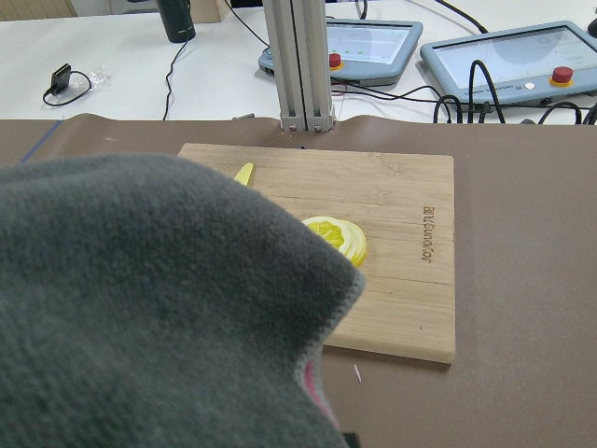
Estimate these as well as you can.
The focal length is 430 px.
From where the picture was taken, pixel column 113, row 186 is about 12.6 centimeters away.
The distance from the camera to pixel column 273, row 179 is 48.4 centimeters.
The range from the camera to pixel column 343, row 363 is 34.4 centimeters.
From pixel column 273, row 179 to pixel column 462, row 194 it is 20.3 centimeters.
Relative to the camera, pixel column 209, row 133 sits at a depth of 59.0 centimeters.
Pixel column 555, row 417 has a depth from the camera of 29.9 centimeters.
